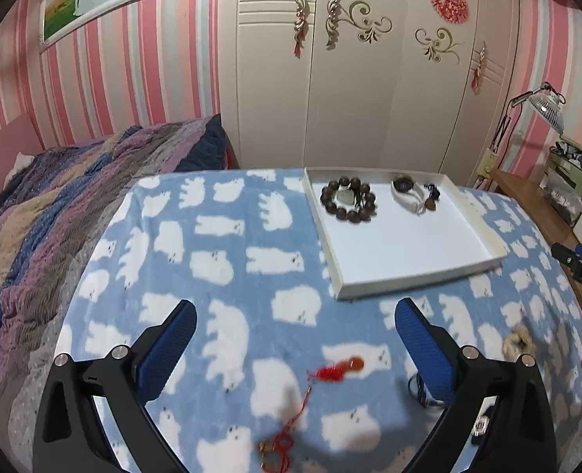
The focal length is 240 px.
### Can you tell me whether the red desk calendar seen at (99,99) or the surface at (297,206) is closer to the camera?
Not in view

### Give the depth of the surface at (168,130) relative to the camera. Answer in mm. Leave out the unit.
1164

### Order the surface at (216,284) and the surface at (235,148) by distance to the camera: which is closest?
surface at (216,284)

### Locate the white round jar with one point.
Not visible

### The shallow white tray seen at (419,277) is how far from the camera, in mm? Leave out the unit.
269

